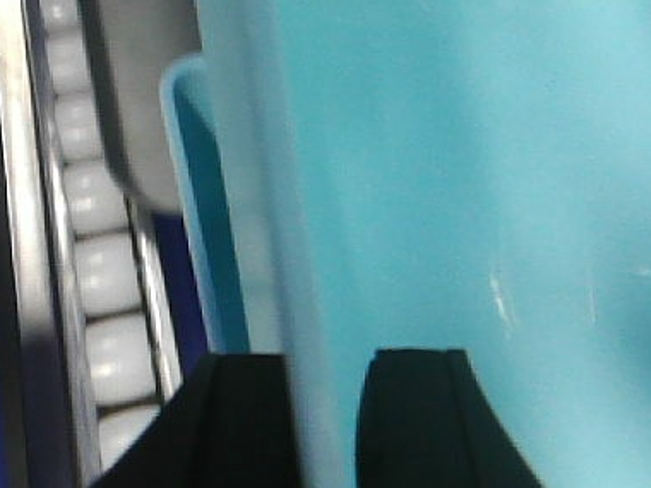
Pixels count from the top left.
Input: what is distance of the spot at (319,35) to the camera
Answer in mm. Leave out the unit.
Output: 218
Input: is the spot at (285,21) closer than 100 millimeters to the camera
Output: no
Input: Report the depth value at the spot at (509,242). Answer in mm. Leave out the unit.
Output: 212
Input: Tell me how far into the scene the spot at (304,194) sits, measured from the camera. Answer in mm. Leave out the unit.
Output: 211
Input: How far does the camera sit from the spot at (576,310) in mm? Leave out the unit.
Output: 212
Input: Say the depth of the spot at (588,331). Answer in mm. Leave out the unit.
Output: 211
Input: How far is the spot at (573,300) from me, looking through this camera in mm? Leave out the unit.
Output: 212
